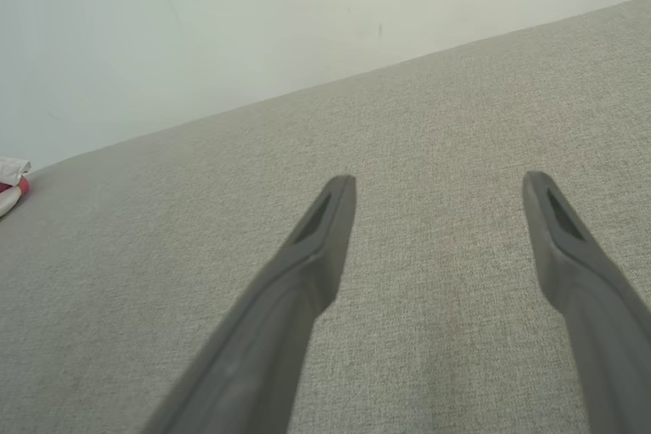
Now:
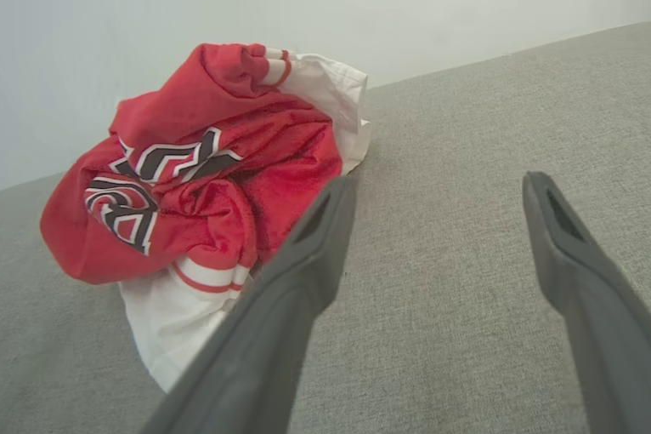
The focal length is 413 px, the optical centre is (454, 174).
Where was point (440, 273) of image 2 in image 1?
[538, 276]
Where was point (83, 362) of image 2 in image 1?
[137, 356]
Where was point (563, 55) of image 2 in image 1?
out of view
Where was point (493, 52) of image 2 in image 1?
[562, 12]
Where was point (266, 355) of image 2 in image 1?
on the gripper
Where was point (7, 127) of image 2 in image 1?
[70, 97]
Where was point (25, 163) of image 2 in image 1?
[89, 133]
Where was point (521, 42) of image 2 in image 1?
[595, 1]
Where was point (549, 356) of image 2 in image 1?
out of view
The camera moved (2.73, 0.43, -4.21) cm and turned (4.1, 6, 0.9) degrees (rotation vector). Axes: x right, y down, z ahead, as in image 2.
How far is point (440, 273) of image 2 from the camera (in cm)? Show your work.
In image 1: (538, 276)
Lens distortion: small
Corrected for the turn = (538, 276) rotated by (-4.1, -6, -0.9) degrees = (497, 305)
Shift in x = 497 − 440 = 57 px
Pixels from centre = 497 − 454 = 43 px
Depth = (focal length × move right − pixels from centre × move ahead) / shift = (413 × 2.73 − 43 × (-4.21)) / 57 = (1127.49 − (-181.03)) / 57 = 1308.52 / 57 = 23.0 cm
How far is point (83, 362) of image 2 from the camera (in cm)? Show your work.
In image 1: (137, 356)
Lens distortion: too large to triangulate
Depth by eye ≈ 22.9 cm
